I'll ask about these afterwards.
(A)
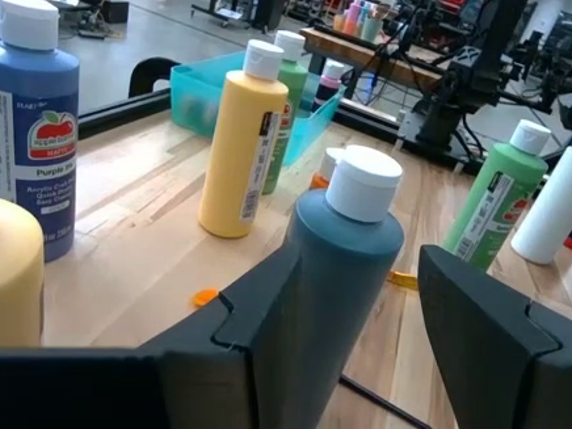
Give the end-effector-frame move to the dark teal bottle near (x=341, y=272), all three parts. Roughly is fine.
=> Left: 0.00 metres, down: 0.03 metres and forward: 0.05 metres.
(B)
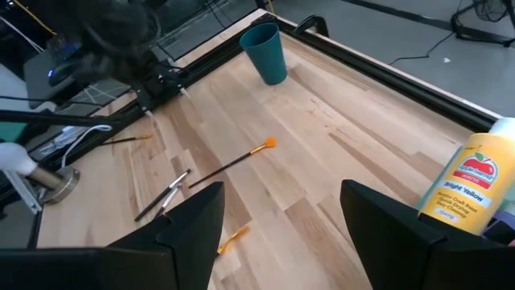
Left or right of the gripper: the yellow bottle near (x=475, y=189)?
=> Right.
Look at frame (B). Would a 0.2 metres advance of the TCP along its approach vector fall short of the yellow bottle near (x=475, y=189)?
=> Nope.
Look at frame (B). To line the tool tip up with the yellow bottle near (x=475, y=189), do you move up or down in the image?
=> Down.
